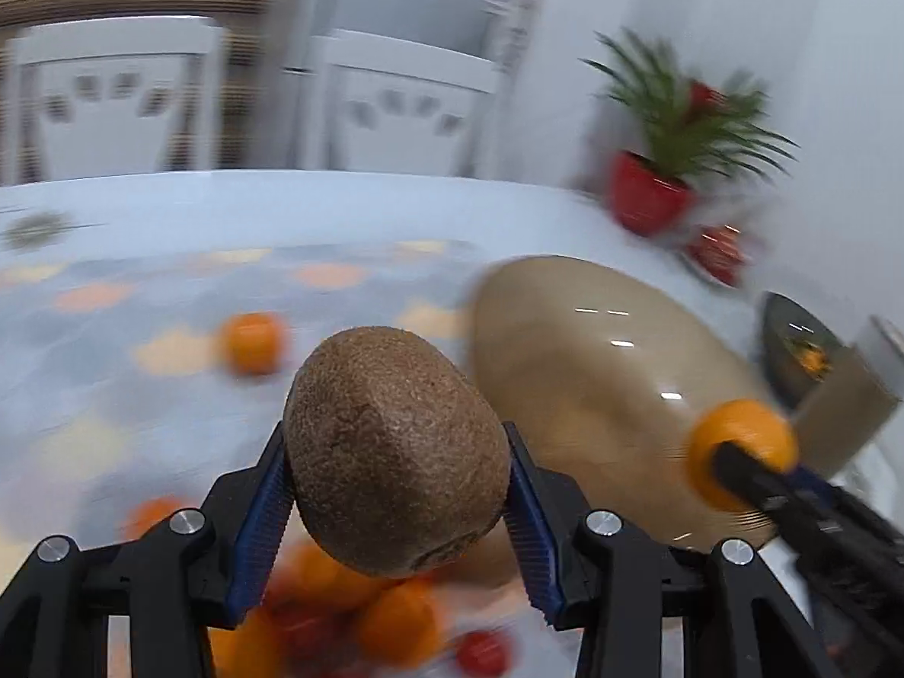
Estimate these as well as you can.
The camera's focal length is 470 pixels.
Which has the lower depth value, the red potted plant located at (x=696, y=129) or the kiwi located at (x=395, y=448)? In the comparison between the red potted plant located at (x=696, y=129) and the kiwi located at (x=395, y=448), the closer to the camera is the kiwi.
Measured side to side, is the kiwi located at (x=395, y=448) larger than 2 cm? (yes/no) Yes.
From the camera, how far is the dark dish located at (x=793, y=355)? In this image, the depth of the dark dish located at (x=793, y=355) is roughly 39.6 cm.
